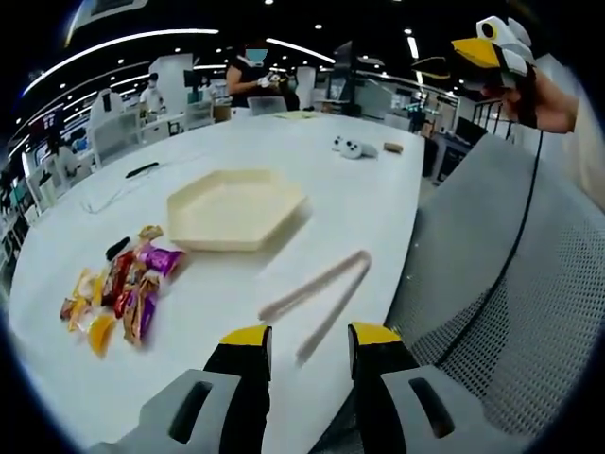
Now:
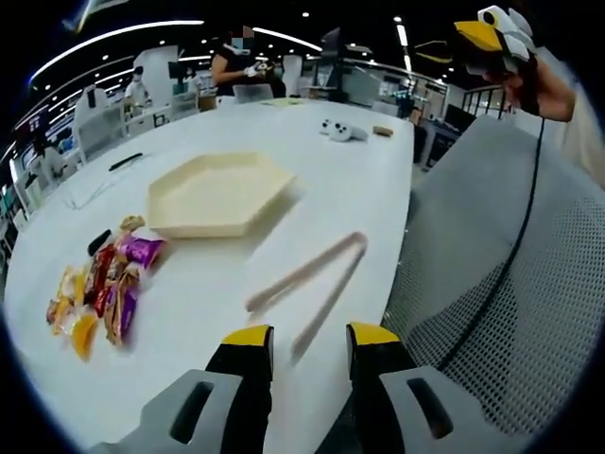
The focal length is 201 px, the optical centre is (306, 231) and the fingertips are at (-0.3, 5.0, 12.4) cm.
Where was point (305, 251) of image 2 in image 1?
[315, 266]
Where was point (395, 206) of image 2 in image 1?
[402, 223]
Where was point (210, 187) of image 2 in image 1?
[225, 203]
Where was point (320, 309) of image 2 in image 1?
[326, 319]
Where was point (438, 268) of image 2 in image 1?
[438, 283]
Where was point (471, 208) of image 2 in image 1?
[472, 227]
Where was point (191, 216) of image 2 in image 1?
[208, 230]
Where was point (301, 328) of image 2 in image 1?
[307, 335]
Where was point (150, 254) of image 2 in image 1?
[170, 264]
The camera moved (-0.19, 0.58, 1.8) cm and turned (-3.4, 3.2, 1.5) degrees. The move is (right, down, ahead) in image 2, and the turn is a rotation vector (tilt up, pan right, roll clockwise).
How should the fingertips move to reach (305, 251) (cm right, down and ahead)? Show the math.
Match in image 1: (315, 266)
Lens distortion: small
Corrected for the turn = (315, 266) rotated by (3.4, -3.2, -1.5) degrees = (304, 254)
Disparity in y = 254 - 251 = 3 px, too small to triangulate
Estimated depth ≈ 20.6 cm
Right of the camera = (x - centre x) * depth / focal length = (305 - 306) * 20.6 / 201 = -0.1 cm
Down from the camera = (y - centre y) * depth / focal length = (251 - 231) * 20.6 / 201 = 2.0 cm
From the fingertips = (right, down, depth) - fingertips = (-0.1, 2.0, 20.6) - (-0.3, 5.0, 12.4) = (0.2, -3.0, 8.2) cm
Is that point where the fingertips would close? no
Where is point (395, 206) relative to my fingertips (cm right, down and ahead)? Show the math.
Match in image 1: (402, 223)
Lens distortion: small
Corrected for the turn = (402, 223) rotated by (3.4, -3.2, -1.5) degrees = (389, 209)
Disparity in x = 389 - 395 = -6 px, too small to triangulate
Estimated depth ≈ 28.8 cm
Right of the camera ≈ 13.8 cm
Down from the camera ≈ -3.9 cm
From the fingertips = (right, down, depth) - fingertips = (13.8, -3.9, 28.8) - (-0.3, 5.0, 12.4) = (14.1, -8.9, 16.4) cm
Is that point where the fingertips would close? no
